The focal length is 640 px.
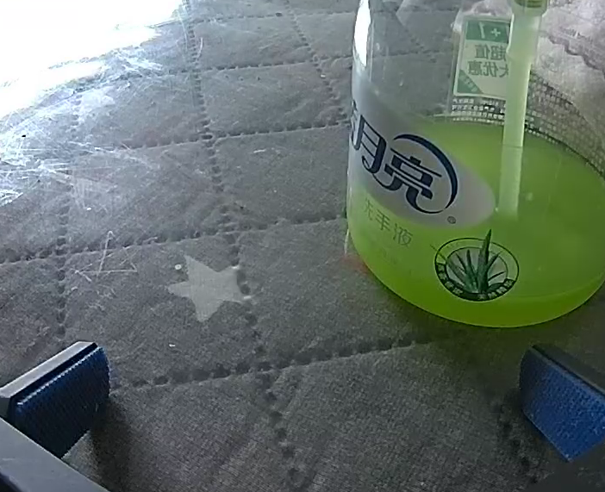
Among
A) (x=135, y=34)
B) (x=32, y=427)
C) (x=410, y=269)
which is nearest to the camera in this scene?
(x=32, y=427)

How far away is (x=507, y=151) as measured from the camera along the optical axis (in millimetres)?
129

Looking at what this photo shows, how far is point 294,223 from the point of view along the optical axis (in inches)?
7.85

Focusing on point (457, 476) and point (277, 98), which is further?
point (277, 98)

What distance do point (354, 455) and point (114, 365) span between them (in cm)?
6.5

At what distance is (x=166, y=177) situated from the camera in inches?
8.52

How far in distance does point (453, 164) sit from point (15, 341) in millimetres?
124

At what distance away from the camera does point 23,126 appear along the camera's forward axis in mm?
241

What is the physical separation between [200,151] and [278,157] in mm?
29

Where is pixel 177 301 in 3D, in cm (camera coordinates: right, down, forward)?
(-3.5, 1.6, 17.6)

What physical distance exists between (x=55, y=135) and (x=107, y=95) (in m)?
0.03

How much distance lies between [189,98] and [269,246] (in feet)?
0.31

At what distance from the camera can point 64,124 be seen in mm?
242

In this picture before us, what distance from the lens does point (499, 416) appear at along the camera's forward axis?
5.84 inches

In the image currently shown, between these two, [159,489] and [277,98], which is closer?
[159,489]

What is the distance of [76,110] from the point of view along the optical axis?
0.25 meters

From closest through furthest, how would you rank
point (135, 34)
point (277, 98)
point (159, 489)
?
point (159, 489), point (277, 98), point (135, 34)

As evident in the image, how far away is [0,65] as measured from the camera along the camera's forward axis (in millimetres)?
284

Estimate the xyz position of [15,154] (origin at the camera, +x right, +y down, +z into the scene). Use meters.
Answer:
(-0.111, -0.034, 0.227)

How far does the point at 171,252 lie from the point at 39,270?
0.136ft

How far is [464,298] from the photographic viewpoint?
158 mm

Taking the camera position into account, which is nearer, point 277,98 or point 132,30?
point 277,98

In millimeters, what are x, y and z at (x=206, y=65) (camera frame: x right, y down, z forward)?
(-43, -80, 276)
